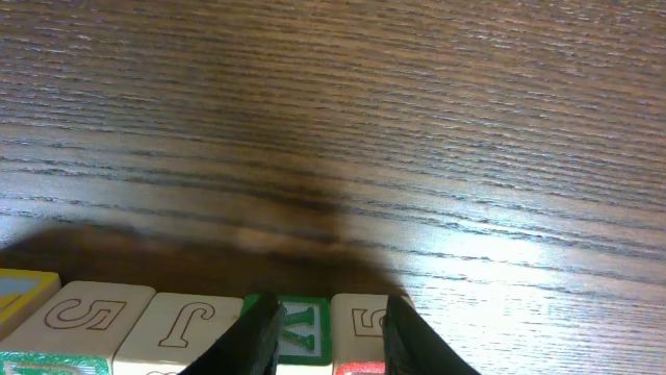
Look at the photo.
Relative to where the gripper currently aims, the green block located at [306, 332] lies 0.7cm left and 1.3cm down.
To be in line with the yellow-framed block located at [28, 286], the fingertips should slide 9.5cm left.
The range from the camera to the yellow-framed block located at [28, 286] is 10.5cm.
